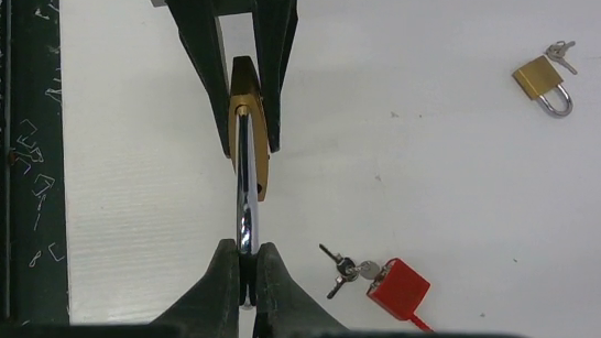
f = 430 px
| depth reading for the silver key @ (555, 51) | 41.6 centimeters. |
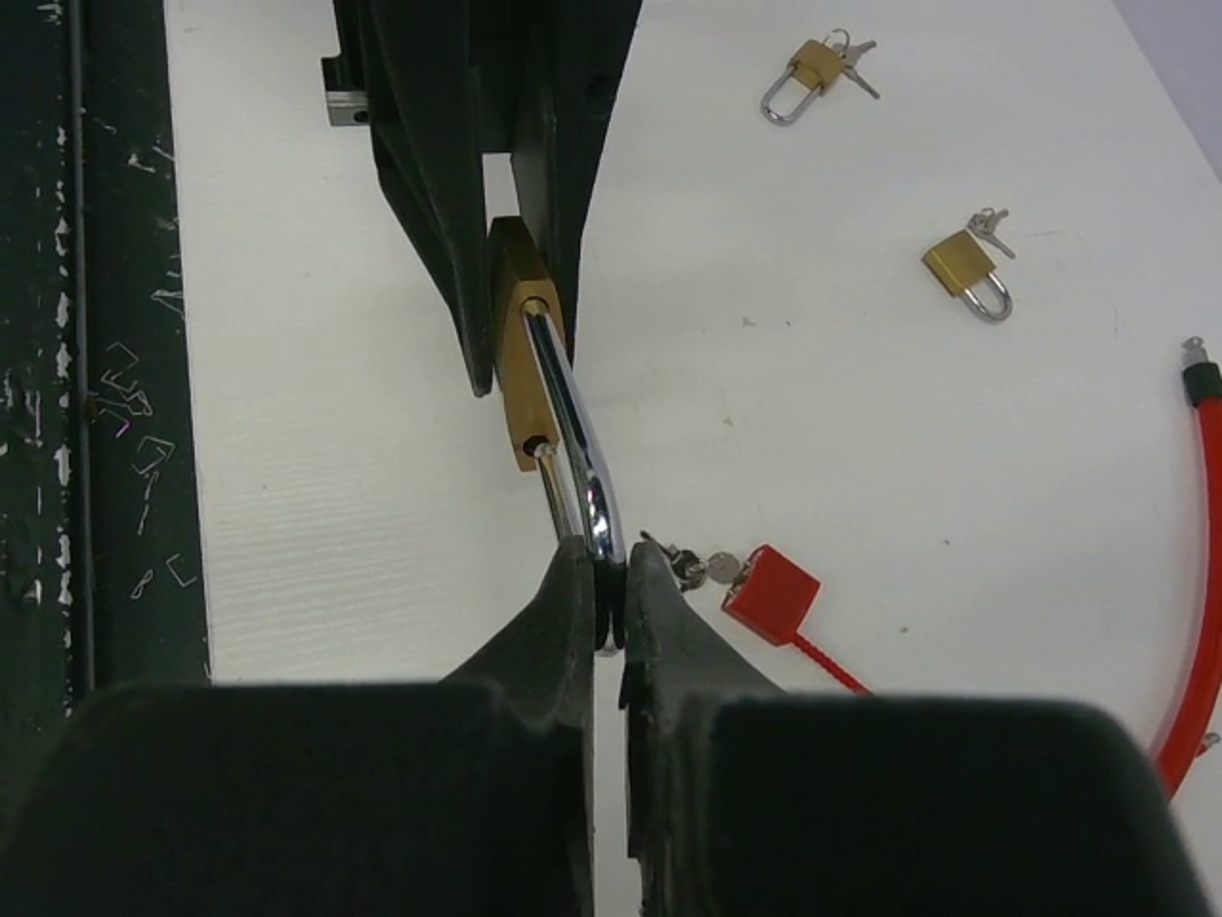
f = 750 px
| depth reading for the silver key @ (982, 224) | 47.1 centimeters. |
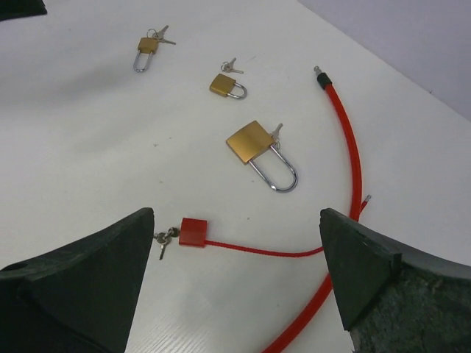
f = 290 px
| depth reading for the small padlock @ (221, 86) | 46.7 centimeters. |
